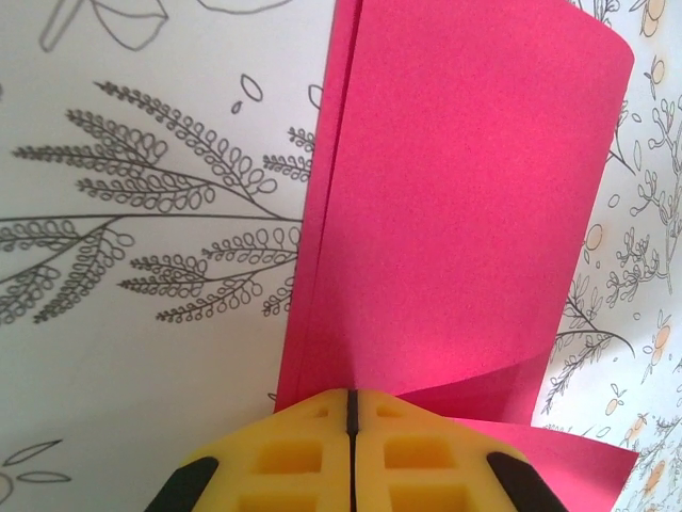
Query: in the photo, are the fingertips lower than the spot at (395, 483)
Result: No.
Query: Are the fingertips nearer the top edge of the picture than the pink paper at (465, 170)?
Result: No.
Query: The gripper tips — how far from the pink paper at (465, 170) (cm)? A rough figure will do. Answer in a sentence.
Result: I estimate 6 cm.
